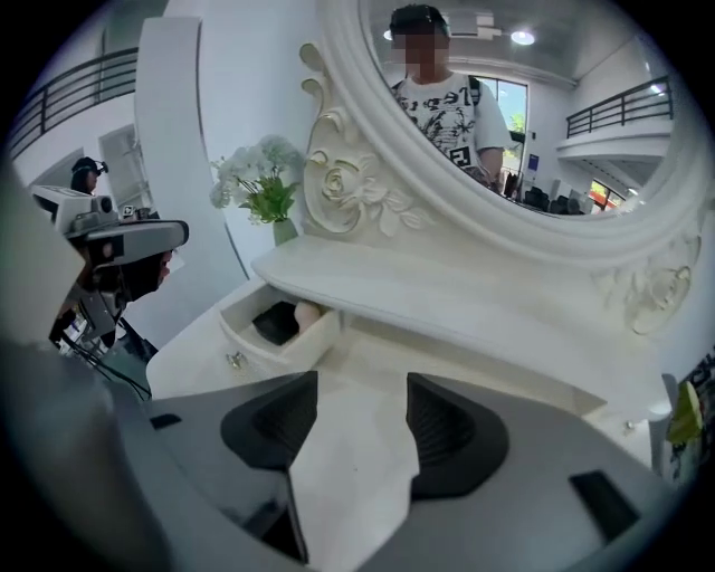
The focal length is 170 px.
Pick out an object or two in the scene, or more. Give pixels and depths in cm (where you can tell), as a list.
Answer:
- large oval mirror (559, 240)
- small vanity drawer (255, 348): 14.5 cm

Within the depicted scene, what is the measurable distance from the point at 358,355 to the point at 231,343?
16.1cm

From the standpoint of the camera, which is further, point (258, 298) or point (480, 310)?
point (258, 298)

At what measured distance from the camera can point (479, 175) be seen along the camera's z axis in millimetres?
141

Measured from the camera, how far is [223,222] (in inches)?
24.19

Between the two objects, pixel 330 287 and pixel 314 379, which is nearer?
pixel 314 379

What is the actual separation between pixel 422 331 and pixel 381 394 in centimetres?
9.6

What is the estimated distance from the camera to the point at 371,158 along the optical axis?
178 millimetres

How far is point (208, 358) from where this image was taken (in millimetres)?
211

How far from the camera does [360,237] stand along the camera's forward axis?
261 millimetres

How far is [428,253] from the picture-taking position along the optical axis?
0.715ft

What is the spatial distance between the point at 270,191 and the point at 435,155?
0.260m

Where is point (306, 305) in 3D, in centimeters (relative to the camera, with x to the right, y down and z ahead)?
(-6.9, 2.0, 21.2)

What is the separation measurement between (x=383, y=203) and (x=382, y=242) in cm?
5.8

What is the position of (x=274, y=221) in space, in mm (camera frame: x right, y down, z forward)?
(-170, -136, 302)

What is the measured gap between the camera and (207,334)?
24.7 centimetres

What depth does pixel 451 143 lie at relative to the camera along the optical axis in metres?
0.137

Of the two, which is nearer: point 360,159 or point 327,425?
point 327,425
